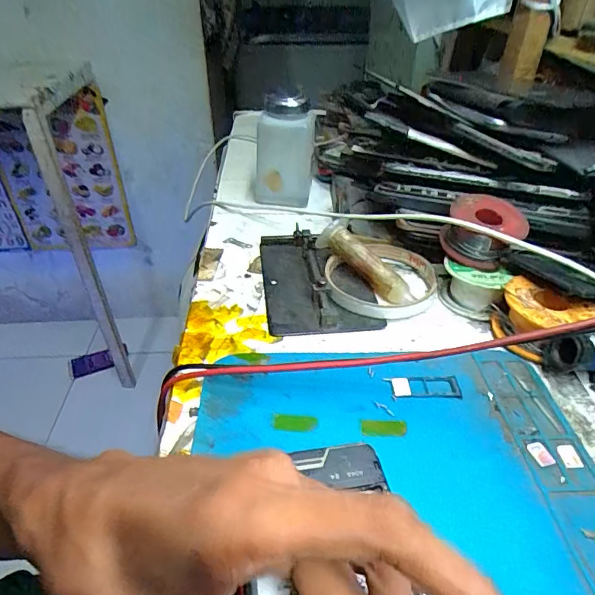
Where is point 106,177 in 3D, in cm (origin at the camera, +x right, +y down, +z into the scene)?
(-62.4, -39.3, 144.3)

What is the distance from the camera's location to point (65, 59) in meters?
1.033

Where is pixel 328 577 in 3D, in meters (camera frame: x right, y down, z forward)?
(0.009, 0.078, 0.123)

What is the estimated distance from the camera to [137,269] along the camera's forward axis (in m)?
1.628

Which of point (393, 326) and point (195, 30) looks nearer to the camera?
point (393, 326)

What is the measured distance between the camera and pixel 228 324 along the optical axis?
298 millimetres

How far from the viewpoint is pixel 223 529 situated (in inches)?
4.42

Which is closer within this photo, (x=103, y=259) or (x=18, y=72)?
(x=18, y=72)

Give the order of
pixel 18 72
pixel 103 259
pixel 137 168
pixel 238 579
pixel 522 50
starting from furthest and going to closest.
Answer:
1. pixel 103 259
2. pixel 137 168
3. pixel 18 72
4. pixel 522 50
5. pixel 238 579

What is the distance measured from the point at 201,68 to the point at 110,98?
0.312m

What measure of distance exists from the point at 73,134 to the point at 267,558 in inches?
60.20

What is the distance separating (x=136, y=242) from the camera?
1.585m

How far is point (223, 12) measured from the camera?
131.4 cm

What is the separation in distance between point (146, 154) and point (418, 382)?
56.41 inches

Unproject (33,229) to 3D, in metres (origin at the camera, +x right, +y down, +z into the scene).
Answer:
(-0.899, -0.230, 1.506)

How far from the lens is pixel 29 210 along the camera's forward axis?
1.460m

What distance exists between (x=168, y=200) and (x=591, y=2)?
51.69 inches

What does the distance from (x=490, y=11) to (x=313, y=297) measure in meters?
0.261

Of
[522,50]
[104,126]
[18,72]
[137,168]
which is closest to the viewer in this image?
[522,50]

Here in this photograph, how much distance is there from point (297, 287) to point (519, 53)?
308 millimetres

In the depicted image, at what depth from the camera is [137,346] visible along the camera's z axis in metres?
1.645

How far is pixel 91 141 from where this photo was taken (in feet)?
4.467

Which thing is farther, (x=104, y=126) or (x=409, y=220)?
(x=104, y=126)
